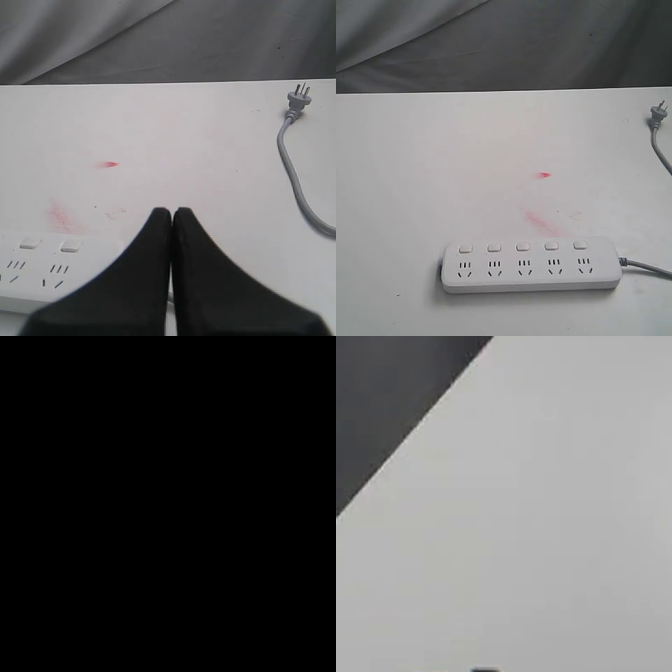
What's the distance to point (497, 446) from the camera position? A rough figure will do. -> Roughly 69 centimeters.
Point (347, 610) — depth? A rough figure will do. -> Roughly 65 centimeters.
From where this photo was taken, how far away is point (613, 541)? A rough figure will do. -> Roughly 57 centimeters.
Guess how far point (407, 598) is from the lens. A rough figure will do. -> Roughly 63 centimeters.
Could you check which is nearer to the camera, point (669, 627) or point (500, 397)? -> Point (669, 627).
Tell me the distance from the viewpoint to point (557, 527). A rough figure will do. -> Roughly 60 centimeters.
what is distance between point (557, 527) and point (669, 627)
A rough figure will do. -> Roughly 12 centimeters.
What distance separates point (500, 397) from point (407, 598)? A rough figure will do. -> Roughly 20 centimeters.
